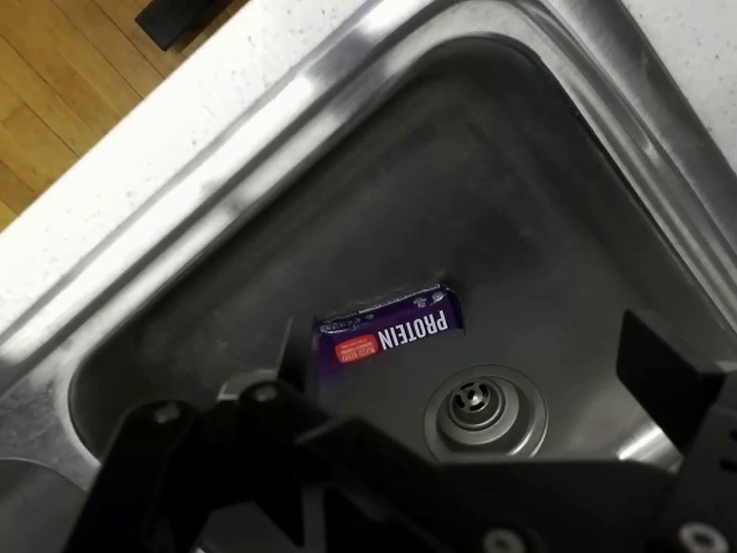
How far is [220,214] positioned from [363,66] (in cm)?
11.4

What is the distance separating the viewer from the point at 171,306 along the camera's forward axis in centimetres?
44.1

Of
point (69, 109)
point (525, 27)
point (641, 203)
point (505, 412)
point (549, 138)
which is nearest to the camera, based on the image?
point (525, 27)

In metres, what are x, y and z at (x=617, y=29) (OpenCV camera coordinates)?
(0.136, -0.135, 0.305)

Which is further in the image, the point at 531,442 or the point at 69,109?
the point at 69,109

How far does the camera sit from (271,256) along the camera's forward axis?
452 millimetres

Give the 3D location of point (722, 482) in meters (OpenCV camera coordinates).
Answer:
(0.050, 0.029, 0.080)

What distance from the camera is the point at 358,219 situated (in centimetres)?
45.1

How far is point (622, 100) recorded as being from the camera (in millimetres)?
316

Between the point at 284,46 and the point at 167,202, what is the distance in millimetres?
105

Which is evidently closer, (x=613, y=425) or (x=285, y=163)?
(x=285, y=163)

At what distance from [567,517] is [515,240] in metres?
0.401

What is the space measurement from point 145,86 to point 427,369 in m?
0.906

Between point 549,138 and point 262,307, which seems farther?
point 262,307

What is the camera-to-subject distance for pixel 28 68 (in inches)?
42.22

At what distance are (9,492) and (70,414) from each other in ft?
0.505

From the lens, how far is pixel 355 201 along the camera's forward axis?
446mm

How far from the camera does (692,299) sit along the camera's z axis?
1.237 ft

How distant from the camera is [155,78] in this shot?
1.099m

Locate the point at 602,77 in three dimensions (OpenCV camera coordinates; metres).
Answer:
(0.130, -0.111, 0.313)

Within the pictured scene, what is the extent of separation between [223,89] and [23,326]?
0.178 metres

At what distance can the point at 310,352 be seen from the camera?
139mm

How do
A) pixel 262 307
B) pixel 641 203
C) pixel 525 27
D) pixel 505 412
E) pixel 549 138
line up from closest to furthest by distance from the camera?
pixel 525 27, pixel 641 203, pixel 549 138, pixel 262 307, pixel 505 412
